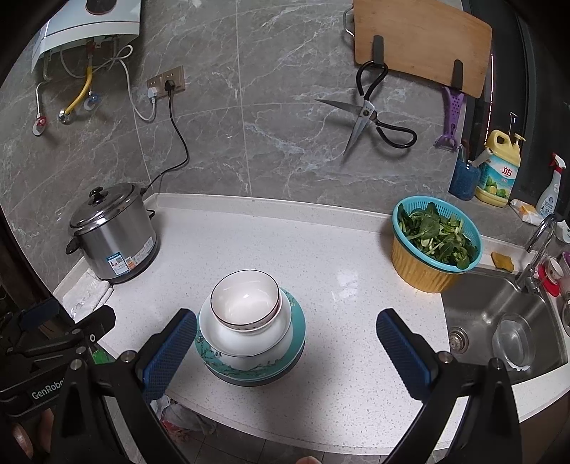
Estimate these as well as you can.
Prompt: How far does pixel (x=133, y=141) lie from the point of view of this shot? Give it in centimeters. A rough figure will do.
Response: 62 centimeters

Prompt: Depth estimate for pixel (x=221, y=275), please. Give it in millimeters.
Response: 520 millimeters

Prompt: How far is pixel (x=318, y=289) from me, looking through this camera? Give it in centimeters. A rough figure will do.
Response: 48 centimeters

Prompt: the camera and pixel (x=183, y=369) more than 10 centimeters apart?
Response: yes

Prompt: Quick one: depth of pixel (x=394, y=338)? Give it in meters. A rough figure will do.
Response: 0.09 meters

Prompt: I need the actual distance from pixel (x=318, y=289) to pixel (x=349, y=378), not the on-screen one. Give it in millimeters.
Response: 211 millimeters

